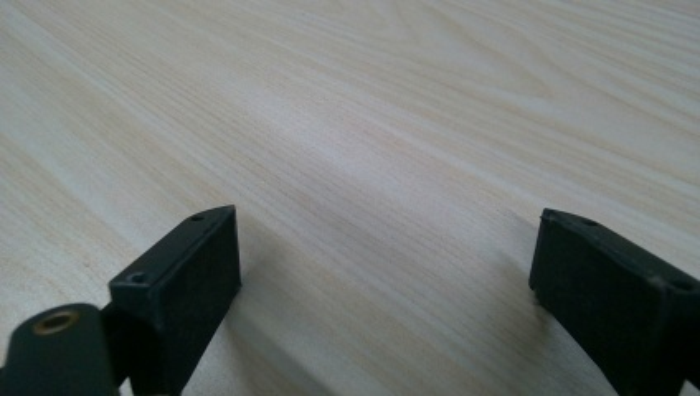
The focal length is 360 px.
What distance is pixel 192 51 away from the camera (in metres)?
0.15

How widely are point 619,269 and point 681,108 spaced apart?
111mm

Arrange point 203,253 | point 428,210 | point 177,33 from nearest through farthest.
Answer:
point 203,253
point 428,210
point 177,33

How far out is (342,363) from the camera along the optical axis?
0.09 metres

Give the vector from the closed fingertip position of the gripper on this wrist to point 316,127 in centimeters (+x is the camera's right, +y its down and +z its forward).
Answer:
(-2.1, -3.1, 1.4)

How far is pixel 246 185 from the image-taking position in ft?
0.38

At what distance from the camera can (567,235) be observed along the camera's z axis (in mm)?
74

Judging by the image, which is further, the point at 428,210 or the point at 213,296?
the point at 428,210

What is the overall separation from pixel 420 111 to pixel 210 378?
0.346 feet

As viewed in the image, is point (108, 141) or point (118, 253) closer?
point (118, 253)

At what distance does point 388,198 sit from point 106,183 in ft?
0.30

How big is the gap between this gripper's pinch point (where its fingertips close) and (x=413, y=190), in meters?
0.01

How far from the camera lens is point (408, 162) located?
0.12m

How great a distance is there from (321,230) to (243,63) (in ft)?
0.26

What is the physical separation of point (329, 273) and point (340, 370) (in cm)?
2.5

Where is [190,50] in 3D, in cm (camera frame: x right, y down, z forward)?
(-6.6, -6.1, 14.7)

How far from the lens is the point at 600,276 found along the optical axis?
0.07 metres

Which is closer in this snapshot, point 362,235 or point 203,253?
point 203,253

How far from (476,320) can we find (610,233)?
0.128 ft

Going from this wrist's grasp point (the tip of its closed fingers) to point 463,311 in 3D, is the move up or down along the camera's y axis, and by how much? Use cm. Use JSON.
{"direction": "down", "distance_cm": 2.4}

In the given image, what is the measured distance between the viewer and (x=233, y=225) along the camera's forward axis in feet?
0.27

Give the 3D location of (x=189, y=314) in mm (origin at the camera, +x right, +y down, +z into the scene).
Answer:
(-28, 21, 63)

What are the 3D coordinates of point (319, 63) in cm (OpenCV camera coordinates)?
(-1.2, -5.4, 14.3)

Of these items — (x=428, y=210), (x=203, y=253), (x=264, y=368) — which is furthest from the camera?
(x=428, y=210)

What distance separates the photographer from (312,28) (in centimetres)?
15.4

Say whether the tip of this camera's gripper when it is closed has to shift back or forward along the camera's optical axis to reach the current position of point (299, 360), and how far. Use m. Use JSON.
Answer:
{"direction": "back", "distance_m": 0.023}

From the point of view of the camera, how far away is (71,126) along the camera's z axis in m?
0.13
